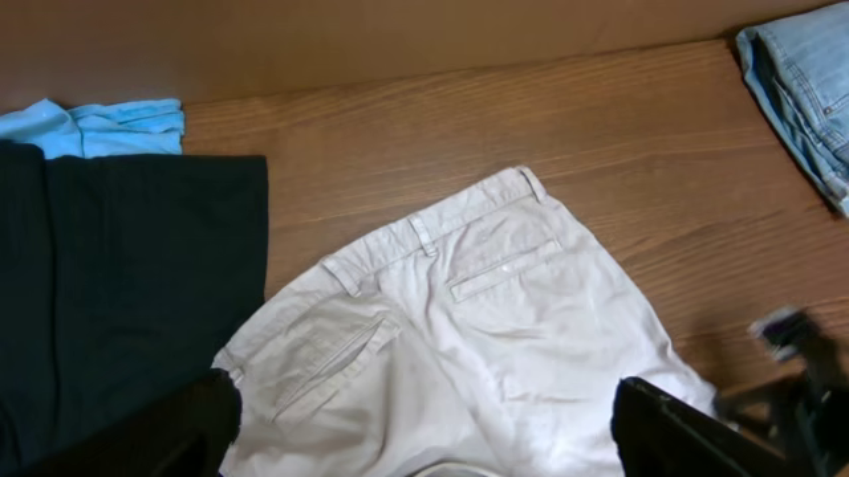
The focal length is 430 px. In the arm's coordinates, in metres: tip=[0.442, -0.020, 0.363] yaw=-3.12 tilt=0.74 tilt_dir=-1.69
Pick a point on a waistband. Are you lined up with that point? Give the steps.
Waistband: pixel (411, 233)
Where the gripper would land if lowered vertically: (380, 366)
Gap right in the image ≈ 0.030 m
Gap up in the image ≈ 0.144 m
Image right, in the arm's axes = (cos(yaw), sin(yaw)) = (cos(-3.12), sin(-3.12)) = (-1.000, -0.022)
Image up, in the arm's axes = (-sin(yaw), cos(yaw)) = (0.022, -1.000)
Move = gap right · image right + gap up · image up = 0.030 · (-1.000, -0.022) + 0.144 · (0.022, -1.000) = (-0.027, -0.145) m
Goal = tip + move = (0.442, -0.020) + (-0.027, -0.145) = (0.415, -0.165) m
Distance to move = √((-0.027)² + (-0.145)²) = 0.147 m
Lined up (within 0.02 m)? 0.147 ≥ 0.02, so no
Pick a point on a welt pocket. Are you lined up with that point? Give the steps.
Welt pocket: pixel (520, 263)
Where the gripper would land if lowered vertically: (380, 366)
Gap right in the image ≈ 0.156 m
Gap up in the image ≈ 0.115 m
Image right, in the arm's axes = (cos(yaw), sin(yaw)) = (cos(-3.12), sin(-3.12)) = (-1.000, -0.022)
Image up, in the arm's axes = (-sin(yaw), cos(yaw)) = (0.022, -1.000)
Move = gap right · image right + gap up · image up = 0.156 · (-1.000, -0.022) + 0.115 · (0.022, -1.000) = (-0.153, -0.118) m
Goal = tip + move = (0.442, -0.020) + (-0.153, -0.118) = (0.289, -0.138) m
Distance to move = √((-0.153)² + (-0.118)²) = 0.193 m
Lined up (within 0.02 m)? 0.193 ≥ 0.02, so no
